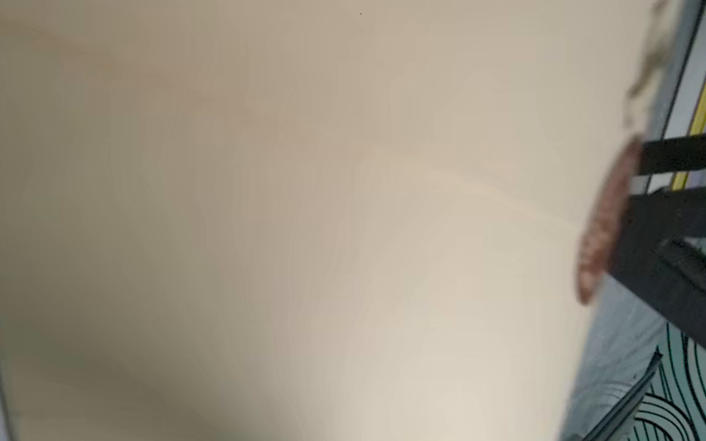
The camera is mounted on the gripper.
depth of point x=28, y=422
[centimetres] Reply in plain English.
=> In this image, the depth of point x=28, y=422 is roughly 6.9 cm.
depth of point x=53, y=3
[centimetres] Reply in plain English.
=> In this image, the depth of point x=53, y=3 is roughly 5.7 cm.
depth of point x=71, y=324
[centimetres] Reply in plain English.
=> In this image, the depth of point x=71, y=324 is roughly 7.1 cm.
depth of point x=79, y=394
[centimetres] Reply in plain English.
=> In this image, the depth of point x=79, y=394 is roughly 7.5 cm.
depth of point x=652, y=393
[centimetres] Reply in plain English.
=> In this image, the depth of point x=652, y=393 is roughly 66.4 cm.
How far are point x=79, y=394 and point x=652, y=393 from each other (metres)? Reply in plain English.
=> The 3D distance between point x=79, y=394 and point x=652, y=393 comes to 0.697 m.
